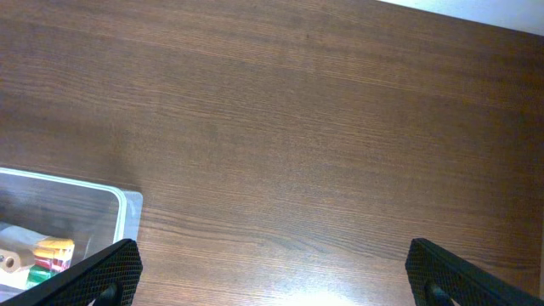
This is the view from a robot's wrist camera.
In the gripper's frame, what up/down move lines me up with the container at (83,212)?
Shift 6.5 in down.
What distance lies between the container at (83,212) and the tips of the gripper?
About 15.5 in straight-line.
